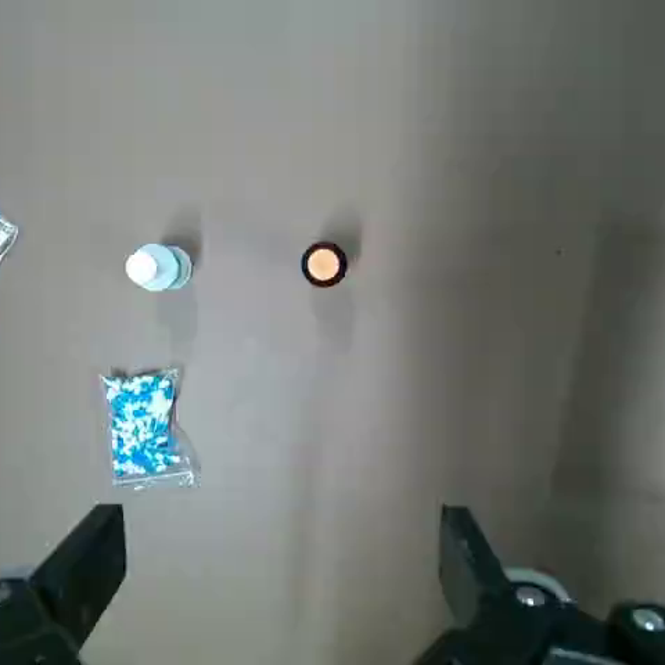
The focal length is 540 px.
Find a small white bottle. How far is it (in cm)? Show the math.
Location: (155, 266)
Opposite edges: (158, 244), (158, 290)
Span in the image = 290 - 244 = 46 px
Physical span ≈ 4.5 cm
Depth = focal length · physical span / span in the image = 540 · 4.5 / 46 = 52.8 cm
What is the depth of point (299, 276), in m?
0.594
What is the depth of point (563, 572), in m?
0.626
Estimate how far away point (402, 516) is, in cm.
62.4
